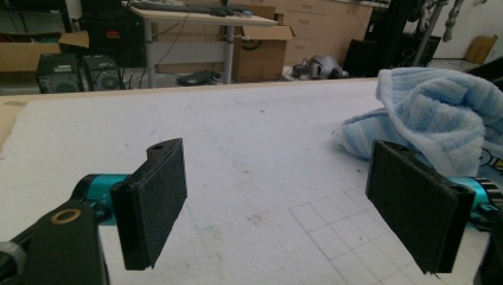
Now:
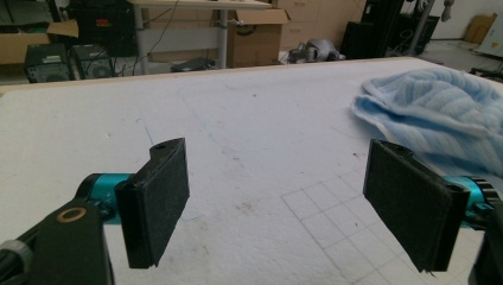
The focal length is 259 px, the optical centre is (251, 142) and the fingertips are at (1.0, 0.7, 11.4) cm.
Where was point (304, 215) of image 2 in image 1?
[311, 227]
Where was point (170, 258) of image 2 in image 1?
[186, 264]
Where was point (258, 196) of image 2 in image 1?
[267, 208]
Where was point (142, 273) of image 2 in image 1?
[161, 278]
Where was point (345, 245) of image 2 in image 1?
[350, 257]
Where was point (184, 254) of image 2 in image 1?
[199, 261]
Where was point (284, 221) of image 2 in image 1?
[292, 232]
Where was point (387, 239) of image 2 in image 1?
[390, 253]
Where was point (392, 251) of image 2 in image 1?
[394, 264]
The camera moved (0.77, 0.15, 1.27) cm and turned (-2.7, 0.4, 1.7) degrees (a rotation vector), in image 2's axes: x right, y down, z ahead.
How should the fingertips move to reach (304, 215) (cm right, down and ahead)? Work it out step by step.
Match in image 1: (311, 227)
Lens distortion: small
Without the rotation = (311, 227) rotated by (2.7, -0.4, -1.7) degrees = (311, 212)
Shift in x = 311 - 304 = 7 px, too small to triangulate
Depth ≈ 17.8 cm
Right of the camera = (x - centre x) * depth / focal length = (304 - 251) * 17.8 / 259 = 3.6 cm
Down from the camera = (y - centre y) * depth / focal length = (215 - 142) * 17.8 / 259 = 5.0 cm
Offset = (right, down, depth) - fingertips = (3.6, 5.0, 17.8) - (1.0, 0.7, 11.4) = (2.6, 4.3, 6.4) cm
Would the fingertips close on that exact spot? no
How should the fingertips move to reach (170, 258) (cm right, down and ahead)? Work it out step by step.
Match in image 1: (186, 264)
Lens distortion: small
Without the rotation = (186, 264) rotated by (2.7, -0.4, -1.7) degrees = (189, 251)
Shift in x = 189 - 170 = 19 px
Pixels from centre = 189 - 251 = -62 px
Depth = (focal length * move right - pixels from centre * move ahead) / shift = (259 * 0.77 - (-62) * 1.27) / 19 = (199.43 - (-78.74)) / 19 = 278.17 / 19 = 14.6 cm
Right of the camera = (x - centre x) * depth / focal length = (170 - 251) * 14.6 / 259 = -4.6 cm
Down from the camera = (y - centre y) * depth / focal length = (258 - 142) * 14.6 / 259 = 6.5 cm
Offset = (right, down, depth) - fingertips = (-4.6, 6.5, 14.6) - (1.0, 0.7, 11.4) = (-5.6, 5.8, 3.2) cm
Would the fingertips close on that exact spot? no
